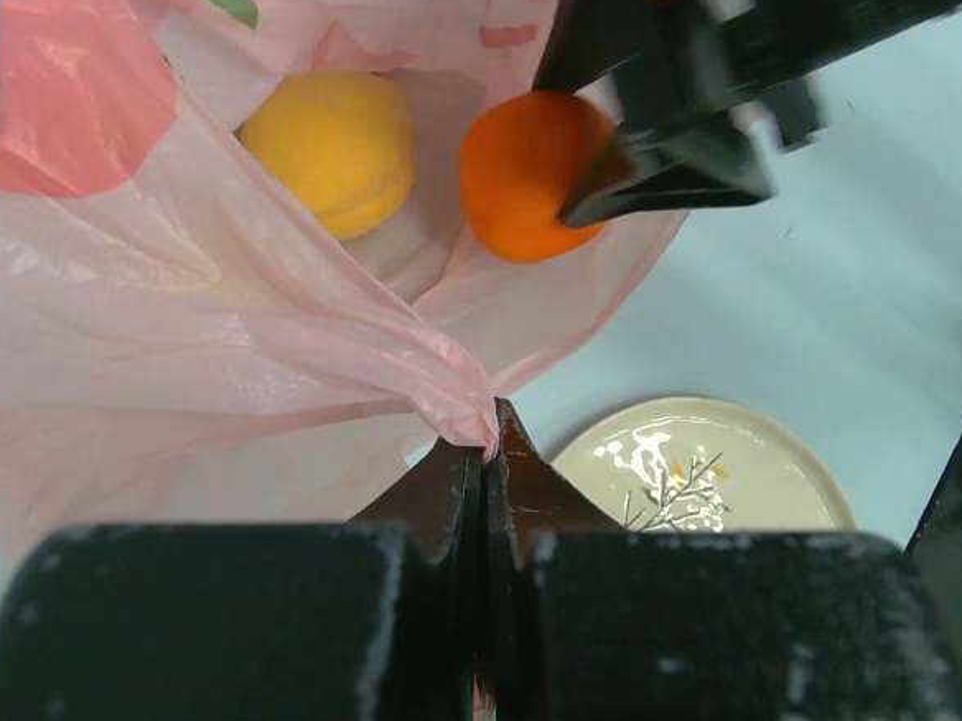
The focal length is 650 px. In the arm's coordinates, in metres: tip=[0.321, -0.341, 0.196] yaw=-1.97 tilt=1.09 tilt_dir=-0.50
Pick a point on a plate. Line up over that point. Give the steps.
Plate: pixel (677, 465)
Where the gripper would land: (416, 434)
Gap right in the image ≈ 0.139 m
Gap up in the image ≈ -0.016 m
Image right, in the arm's axes = (cos(yaw), sin(yaw)) = (cos(-1.97), sin(-1.97)) = (-0.389, -0.921)
Image up, in the arm's axes = (-sin(yaw), cos(yaw)) = (0.921, -0.389)
Move = gap right × image right + gap up × image up = 0.139 × (-0.389, -0.921) + (-0.016) × (0.921, -0.389) = (-0.069, -0.122) m
Target = tip + move = (0.321, -0.341) + (-0.069, -0.122) = (0.252, -0.463) m
Length of the move = √((-0.069)² + (-0.122)²) = 0.140 m
Lined up before the move (within 0.02 m)? 0.140 ≥ 0.02, so no
